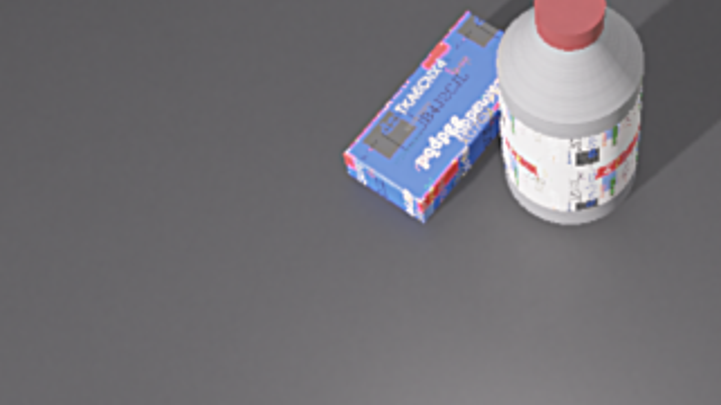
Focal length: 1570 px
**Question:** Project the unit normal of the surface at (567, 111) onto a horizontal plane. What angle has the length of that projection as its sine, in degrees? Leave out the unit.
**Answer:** 57

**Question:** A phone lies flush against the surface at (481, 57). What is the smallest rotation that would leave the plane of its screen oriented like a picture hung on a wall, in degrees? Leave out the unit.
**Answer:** 90

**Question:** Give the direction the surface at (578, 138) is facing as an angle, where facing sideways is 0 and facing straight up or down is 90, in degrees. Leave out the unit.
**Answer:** 0

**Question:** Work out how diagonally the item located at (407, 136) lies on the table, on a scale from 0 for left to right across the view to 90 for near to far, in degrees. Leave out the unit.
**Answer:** 51

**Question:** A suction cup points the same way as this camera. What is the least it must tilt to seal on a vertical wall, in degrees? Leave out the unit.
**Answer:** 62

